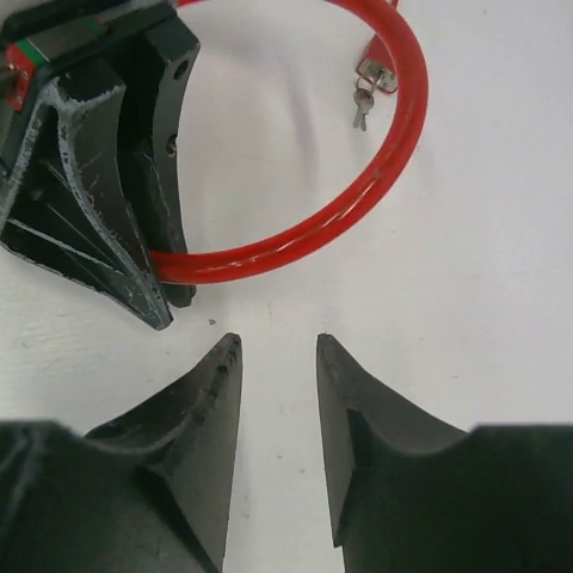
The distance from the fingertips to the small key located at [363, 98] is 249 mm.
